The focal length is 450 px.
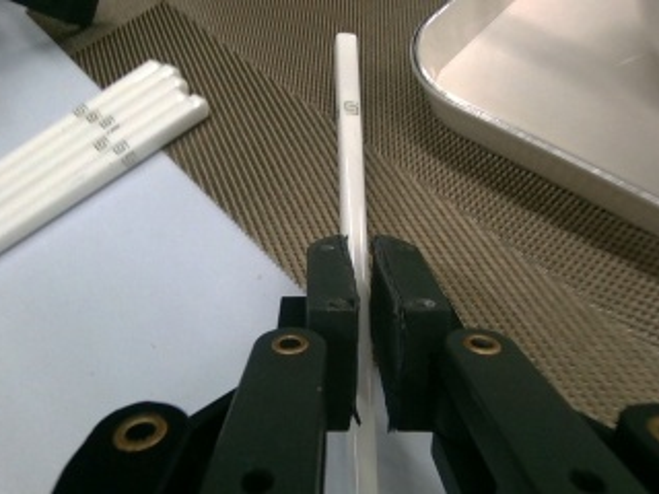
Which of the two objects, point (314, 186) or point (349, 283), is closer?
point (349, 283)

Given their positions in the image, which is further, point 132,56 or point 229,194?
point 132,56

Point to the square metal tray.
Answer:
(548, 134)

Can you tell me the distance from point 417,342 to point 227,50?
15.6cm

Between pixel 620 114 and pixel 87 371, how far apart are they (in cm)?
17.6

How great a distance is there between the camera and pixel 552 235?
0.126 meters

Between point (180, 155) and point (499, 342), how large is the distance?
0.126 metres

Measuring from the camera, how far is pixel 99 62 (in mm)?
187

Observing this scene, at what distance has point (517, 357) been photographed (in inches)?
2.56

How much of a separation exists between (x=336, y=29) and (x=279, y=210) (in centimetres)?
8.9

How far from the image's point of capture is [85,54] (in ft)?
0.628

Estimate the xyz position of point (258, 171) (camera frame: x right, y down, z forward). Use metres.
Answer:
(-0.024, -0.025, 0.148)

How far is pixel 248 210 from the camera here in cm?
14.1

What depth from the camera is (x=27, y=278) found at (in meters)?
0.137

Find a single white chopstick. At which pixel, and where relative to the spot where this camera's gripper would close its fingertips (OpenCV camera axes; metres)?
(351,155), offset (-0.001, -0.034, 0.022)

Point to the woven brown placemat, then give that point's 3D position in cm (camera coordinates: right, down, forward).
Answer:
[528, 270], at (5.4, 0.6, 12.2)

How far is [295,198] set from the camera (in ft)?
0.465

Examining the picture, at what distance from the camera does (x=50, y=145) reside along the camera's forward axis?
15.5 centimetres

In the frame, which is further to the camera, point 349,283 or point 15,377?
point 15,377

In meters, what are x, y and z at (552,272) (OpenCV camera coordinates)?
(0.060, 0.007, 0.121)
